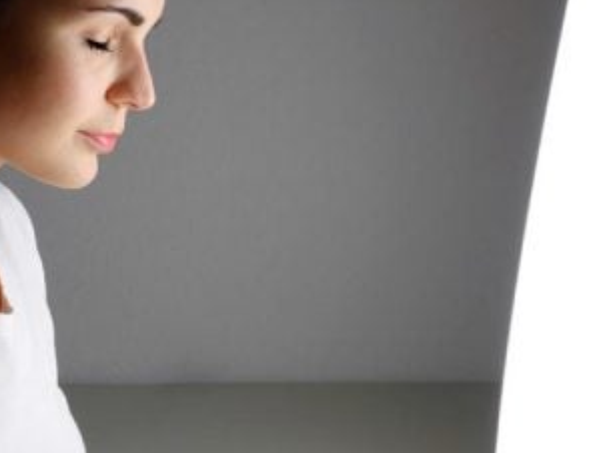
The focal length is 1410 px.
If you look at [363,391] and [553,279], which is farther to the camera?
[363,391]

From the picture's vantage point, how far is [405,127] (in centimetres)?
139

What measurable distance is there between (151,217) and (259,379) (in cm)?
21

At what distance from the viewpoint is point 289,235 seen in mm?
1424

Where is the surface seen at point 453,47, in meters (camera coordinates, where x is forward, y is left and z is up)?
(1.37, -0.15, 0.17)

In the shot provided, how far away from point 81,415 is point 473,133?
0.48 meters

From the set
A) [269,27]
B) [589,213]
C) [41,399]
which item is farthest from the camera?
[269,27]

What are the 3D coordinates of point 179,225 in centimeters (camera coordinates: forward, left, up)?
(142, 12, 0)

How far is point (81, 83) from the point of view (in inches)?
32.0

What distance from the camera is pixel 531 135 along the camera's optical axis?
55.0 inches

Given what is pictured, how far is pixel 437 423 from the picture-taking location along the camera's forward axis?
1.37m

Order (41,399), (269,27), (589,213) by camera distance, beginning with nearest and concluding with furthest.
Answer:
1. (589,213)
2. (41,399)
3. (269,27)

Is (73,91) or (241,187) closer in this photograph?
(73,91)

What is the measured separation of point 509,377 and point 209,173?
0.58 meters

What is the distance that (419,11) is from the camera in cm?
136

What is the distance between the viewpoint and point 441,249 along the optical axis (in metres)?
1.43

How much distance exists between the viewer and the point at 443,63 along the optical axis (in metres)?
1.37

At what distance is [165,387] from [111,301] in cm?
11

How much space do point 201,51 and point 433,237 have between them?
0.30m

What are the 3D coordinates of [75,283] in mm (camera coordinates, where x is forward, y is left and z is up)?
(1430, 230, -58)

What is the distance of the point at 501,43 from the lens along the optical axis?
1.37m

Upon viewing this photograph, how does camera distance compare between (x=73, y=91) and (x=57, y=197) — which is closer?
(x=73, y=91)

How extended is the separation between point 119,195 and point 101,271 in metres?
0.08
